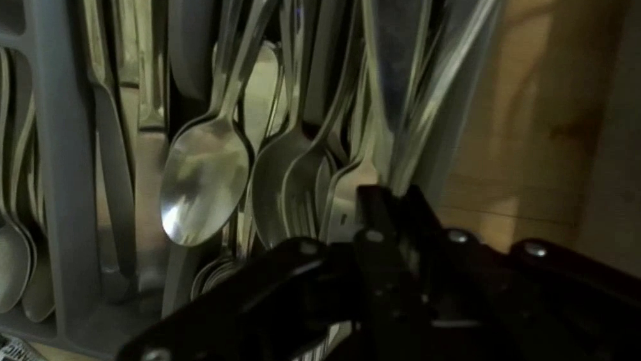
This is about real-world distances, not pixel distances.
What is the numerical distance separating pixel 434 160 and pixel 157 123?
5.27 inches

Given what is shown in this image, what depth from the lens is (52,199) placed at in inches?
9.29

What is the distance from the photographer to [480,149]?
0.795 ft

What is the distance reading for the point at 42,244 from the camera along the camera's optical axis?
0.279 metres

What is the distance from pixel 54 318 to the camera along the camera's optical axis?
0.949 feet

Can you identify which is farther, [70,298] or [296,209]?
[70,298]

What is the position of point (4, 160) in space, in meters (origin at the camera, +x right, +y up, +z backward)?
(-0.179, 0.011, -0.258)

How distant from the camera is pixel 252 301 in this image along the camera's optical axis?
99 millimetres

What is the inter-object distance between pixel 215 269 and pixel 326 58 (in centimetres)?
14.3

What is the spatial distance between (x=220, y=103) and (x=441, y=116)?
0.342ft

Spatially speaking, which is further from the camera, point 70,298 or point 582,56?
point 70,298

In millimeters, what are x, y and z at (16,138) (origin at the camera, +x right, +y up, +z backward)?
(-168, 23, -253)

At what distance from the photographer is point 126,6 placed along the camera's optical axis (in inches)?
7.92

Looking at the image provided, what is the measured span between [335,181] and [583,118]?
12.3 cm

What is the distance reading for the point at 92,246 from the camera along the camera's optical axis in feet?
0.919

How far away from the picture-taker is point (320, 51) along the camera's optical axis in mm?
205

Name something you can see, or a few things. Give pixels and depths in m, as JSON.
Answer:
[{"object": "cutlery", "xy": [204, 181], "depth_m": 0.224}]

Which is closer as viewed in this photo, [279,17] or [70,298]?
[279,17]
